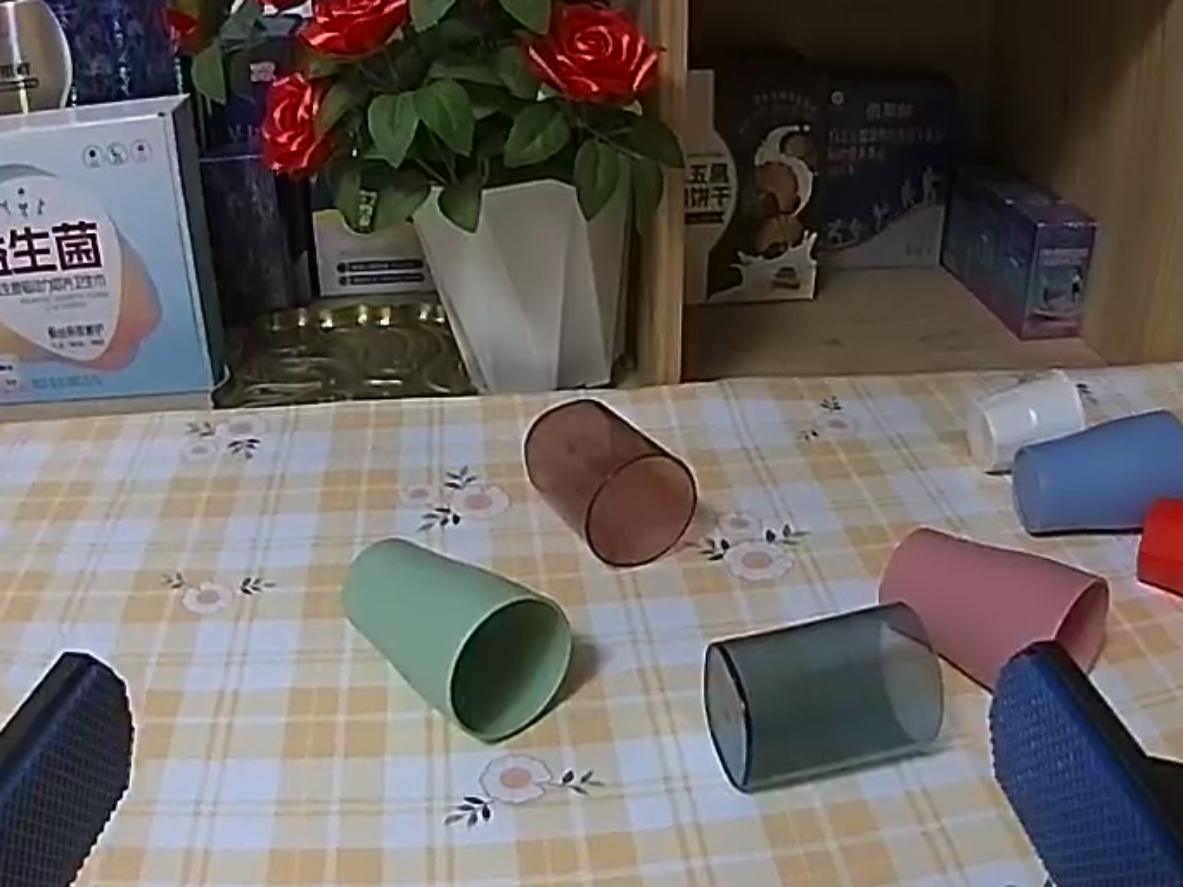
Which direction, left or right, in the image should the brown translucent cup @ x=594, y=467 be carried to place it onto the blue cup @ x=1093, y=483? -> Right
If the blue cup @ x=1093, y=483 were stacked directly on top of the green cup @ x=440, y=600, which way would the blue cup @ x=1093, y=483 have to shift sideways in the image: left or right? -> Left
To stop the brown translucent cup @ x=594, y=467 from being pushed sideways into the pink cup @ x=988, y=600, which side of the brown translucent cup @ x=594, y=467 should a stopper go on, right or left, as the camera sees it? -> Right
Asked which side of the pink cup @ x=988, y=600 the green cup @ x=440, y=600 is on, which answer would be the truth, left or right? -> Left
